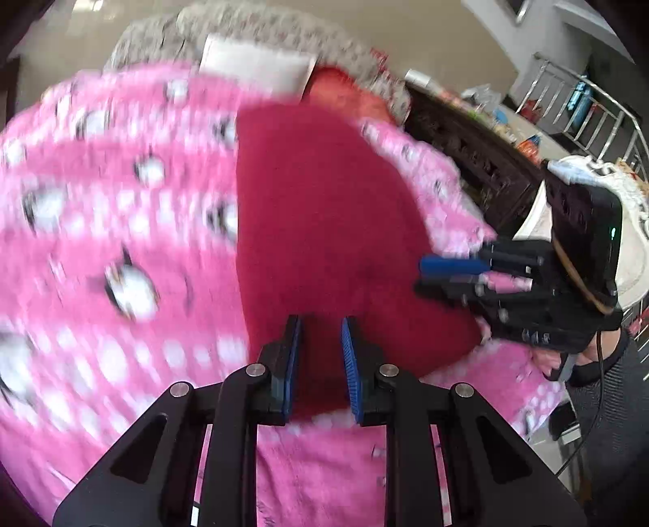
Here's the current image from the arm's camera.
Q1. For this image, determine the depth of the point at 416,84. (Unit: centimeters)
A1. 112.3 centimeters

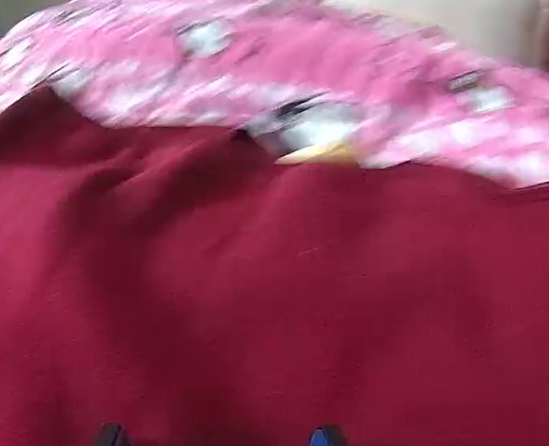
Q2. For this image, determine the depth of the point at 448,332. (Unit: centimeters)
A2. 14.7 centimeters

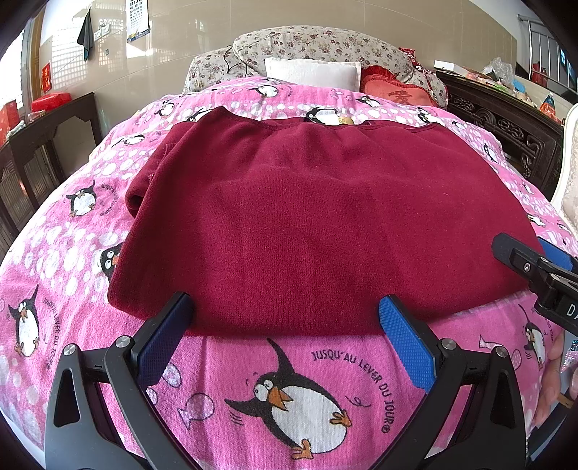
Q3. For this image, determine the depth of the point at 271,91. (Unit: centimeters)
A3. 31.6 centimeters

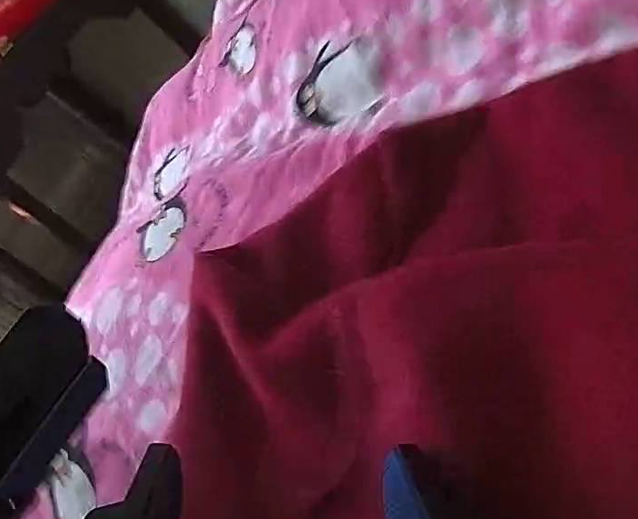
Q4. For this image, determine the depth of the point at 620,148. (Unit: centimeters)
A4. 13.5 centimeters

